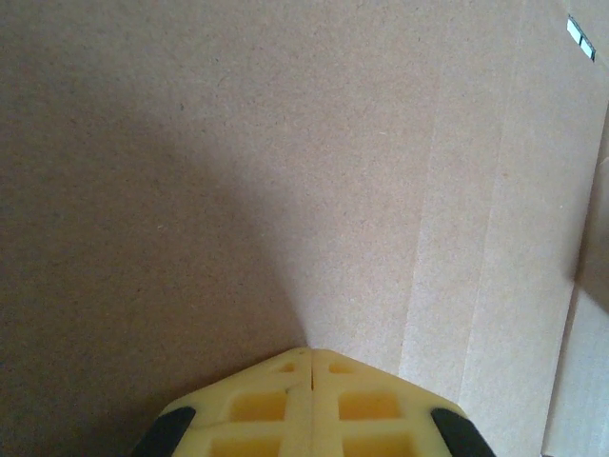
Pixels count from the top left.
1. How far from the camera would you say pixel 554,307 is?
236mm
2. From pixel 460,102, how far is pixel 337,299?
79mm
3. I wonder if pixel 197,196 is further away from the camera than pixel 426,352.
no
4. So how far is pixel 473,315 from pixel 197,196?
134mm
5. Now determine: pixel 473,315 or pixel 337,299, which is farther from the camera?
pixel 473,315
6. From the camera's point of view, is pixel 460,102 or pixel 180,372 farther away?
pixel 460,102
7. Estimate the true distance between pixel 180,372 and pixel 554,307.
245mm
